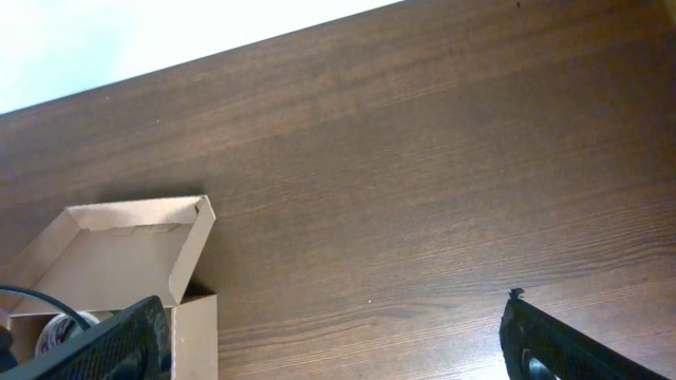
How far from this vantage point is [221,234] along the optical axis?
1.516 feet

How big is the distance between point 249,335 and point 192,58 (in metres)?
0.403

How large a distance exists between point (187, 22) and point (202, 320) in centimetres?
37.5

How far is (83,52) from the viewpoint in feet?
1.472

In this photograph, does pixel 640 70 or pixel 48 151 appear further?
pixel 48 151

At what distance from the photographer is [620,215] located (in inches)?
16.45

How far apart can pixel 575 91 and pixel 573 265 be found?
0.227 metres

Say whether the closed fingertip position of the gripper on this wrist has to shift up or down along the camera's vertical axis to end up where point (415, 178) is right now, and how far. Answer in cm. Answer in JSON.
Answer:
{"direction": "up", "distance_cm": 4.8}

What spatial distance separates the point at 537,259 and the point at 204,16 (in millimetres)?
519

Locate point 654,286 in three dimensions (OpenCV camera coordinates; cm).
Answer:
(37.7, 11.6, 40.1)

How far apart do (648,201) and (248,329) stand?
1.717ft

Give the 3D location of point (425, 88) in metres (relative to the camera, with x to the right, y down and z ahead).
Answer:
(0.124, -0.138, 0.469)

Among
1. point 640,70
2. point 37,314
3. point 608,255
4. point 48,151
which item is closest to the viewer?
point 37,314

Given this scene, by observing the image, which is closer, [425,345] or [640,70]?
[425,345]

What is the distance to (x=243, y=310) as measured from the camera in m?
0.442

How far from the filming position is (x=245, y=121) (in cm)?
48.6

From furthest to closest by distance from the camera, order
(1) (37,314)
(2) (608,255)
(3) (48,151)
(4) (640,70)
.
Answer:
(3) (48,151)
(4) (640,70)
(2) (608,255)
(1) (37,314)

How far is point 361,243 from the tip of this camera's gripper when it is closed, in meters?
0.351

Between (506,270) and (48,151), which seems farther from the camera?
(48,151)

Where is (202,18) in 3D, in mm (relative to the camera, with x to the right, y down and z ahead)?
(-172, -221, 441)

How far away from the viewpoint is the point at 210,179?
47.7 cm

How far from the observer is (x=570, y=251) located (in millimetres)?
417

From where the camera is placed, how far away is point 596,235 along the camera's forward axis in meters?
0.417

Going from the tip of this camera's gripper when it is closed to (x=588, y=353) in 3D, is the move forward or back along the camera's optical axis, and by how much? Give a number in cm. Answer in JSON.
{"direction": "back", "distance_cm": 3.0}

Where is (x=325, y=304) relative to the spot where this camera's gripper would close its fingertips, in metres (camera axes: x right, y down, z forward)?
(-0.011, 0.112, 0.339)

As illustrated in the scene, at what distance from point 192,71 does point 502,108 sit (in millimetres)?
443

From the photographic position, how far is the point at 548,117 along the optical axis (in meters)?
0.447
